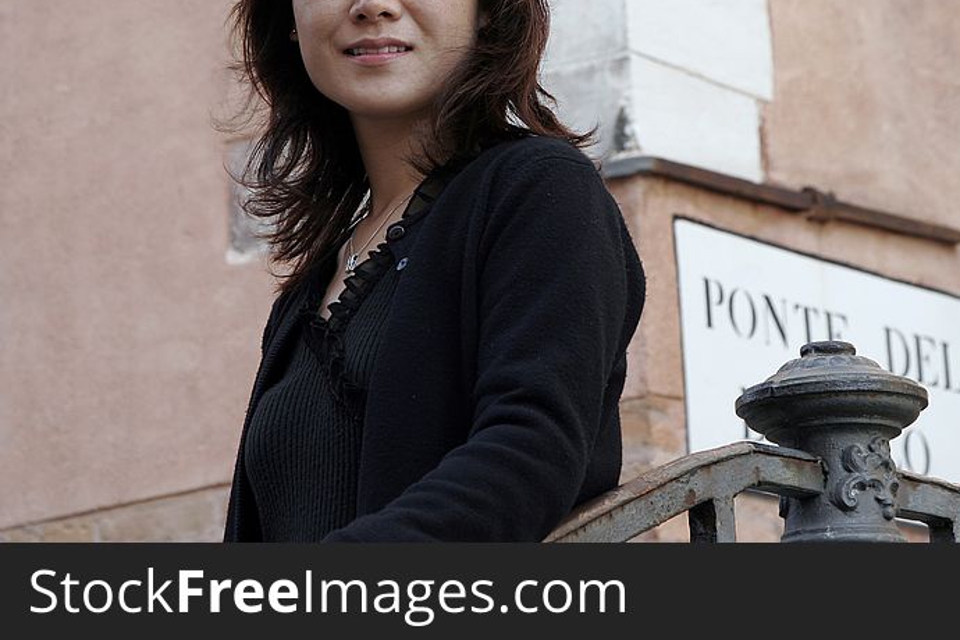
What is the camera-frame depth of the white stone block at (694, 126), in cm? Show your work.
Edge pixels: (628, 101), (761, 135)
True size across the line of sight ≈ 32.3 cm
Size in pixels = sqrt((761 - 628)^2 + (135 - 101)^2) = 137 px
Focal length ≈ 2120 px
Distance from the camera = focal length * true size / size in pixels = 2120 * 32.3 / 137 = 499.8 cm
